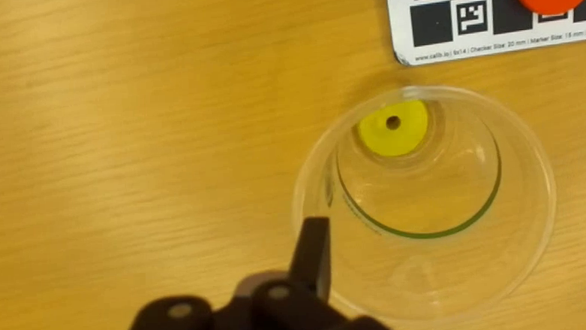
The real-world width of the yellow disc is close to 36 mm.
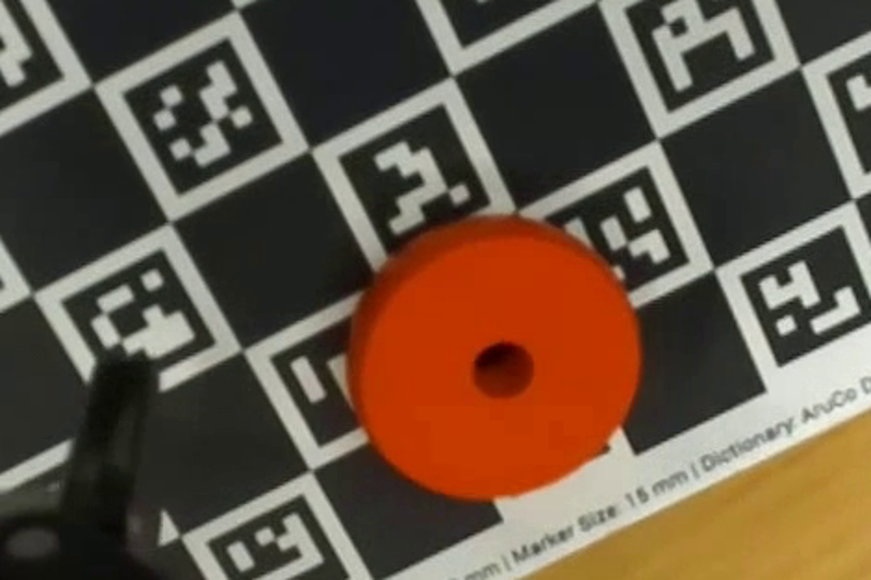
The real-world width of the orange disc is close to 36 mm.
